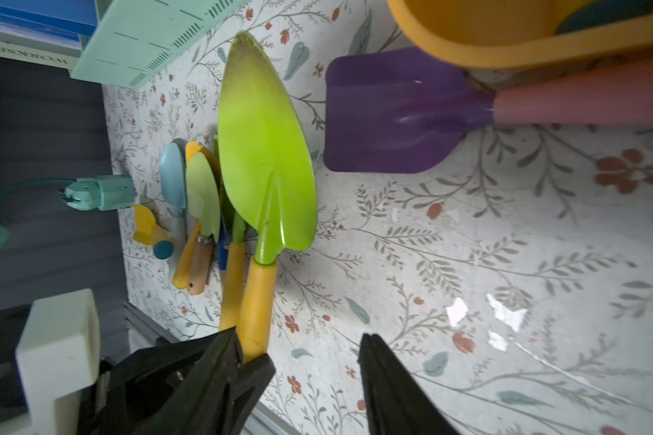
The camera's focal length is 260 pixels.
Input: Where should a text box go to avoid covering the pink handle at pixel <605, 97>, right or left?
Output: left
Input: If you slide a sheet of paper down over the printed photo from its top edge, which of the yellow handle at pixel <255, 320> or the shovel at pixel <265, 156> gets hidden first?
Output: the shovel
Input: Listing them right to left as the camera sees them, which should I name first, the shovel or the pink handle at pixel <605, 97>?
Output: the pink handle
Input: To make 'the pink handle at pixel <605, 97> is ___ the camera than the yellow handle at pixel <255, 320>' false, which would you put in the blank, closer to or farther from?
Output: farther from
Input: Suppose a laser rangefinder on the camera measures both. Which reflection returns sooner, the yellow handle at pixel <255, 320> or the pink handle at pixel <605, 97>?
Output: the pink handle
